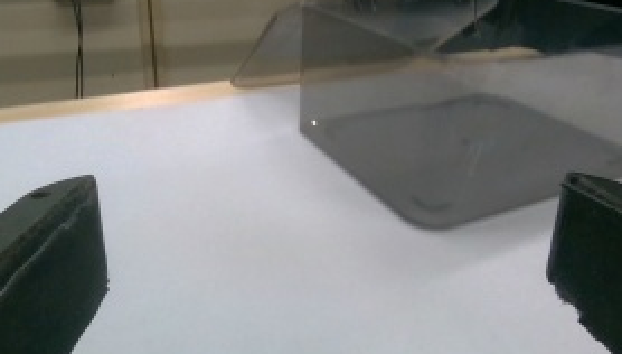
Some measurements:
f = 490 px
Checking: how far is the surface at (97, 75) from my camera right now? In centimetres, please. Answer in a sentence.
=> From the lens, the surface at (97, 75) is about 138.8 centimetres away.
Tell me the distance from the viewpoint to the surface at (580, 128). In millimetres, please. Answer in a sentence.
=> From the viewpoint of this photo, the surface at (580, 128) is 301 millimetres away.
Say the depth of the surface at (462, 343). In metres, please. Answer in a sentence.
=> The z-distance from the camera to the surface at (462, 343) is 0.210 metres.
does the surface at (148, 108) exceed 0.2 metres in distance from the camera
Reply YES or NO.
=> YES
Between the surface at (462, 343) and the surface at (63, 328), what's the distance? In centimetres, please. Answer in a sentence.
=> Taking depth into account, the surface at (462, 343) and the surface at (63, 328) are 17.5 centimetres apart.
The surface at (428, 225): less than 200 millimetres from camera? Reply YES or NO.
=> NO
